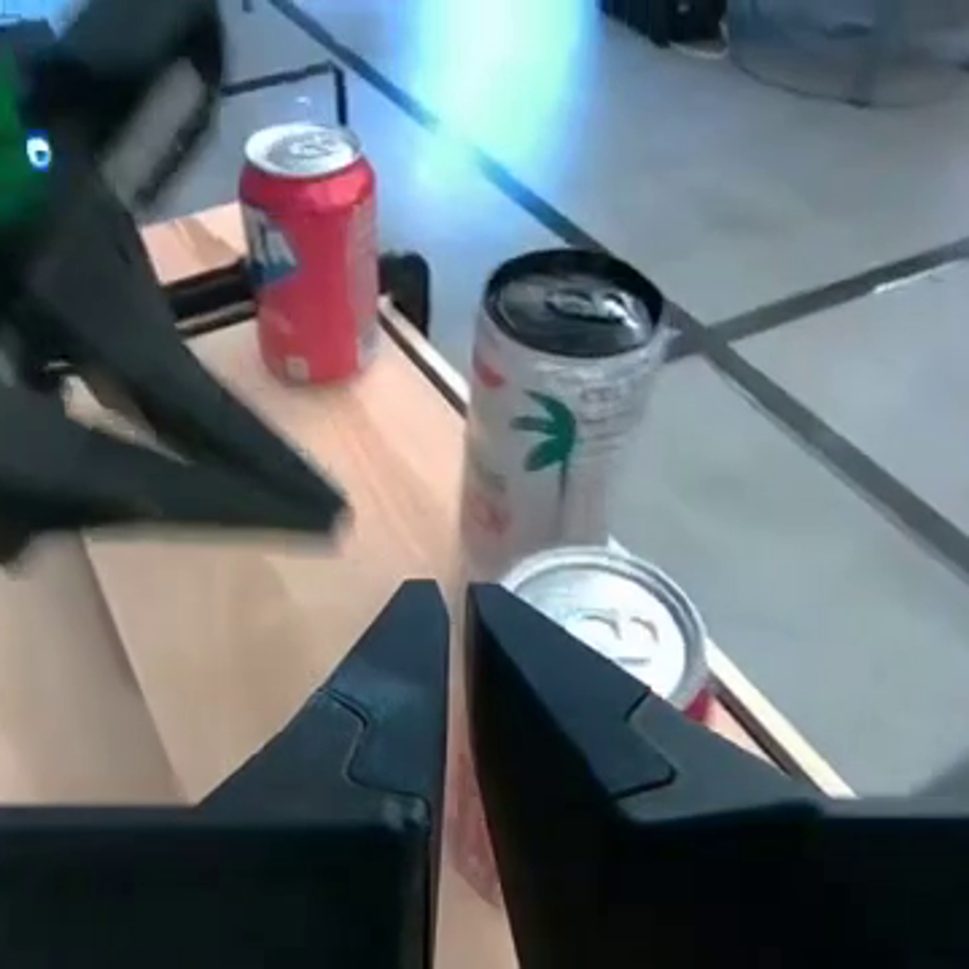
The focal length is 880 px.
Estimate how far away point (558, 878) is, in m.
0.07
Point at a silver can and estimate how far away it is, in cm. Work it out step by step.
Position in the image: (569, 321)
Endpoints: (468, 409), (640, 422)
Size in pixels = sqrt((640 - 468)^2 + (422 - 409)^2) = 172 px
Actual size ≈ 5.2 cm
Depth = focal length * actual size / size in pixels = 880 * 5.2 / 172 = 26.6 cm
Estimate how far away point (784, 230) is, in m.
2.20
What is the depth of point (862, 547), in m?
1.49
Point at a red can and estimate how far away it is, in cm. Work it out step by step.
Position in the image: (305, 187)
Endpoints: (303, 123), (318, 384)
Size in pixels = sqrt((318 - 303)^2 + (384 - 123)^2) = 261 px
Actual size ≈ 12.7 cm
Depth = focal length * actual size / size in pixels = 880 * 12.7 / 261 = 42.8 cm
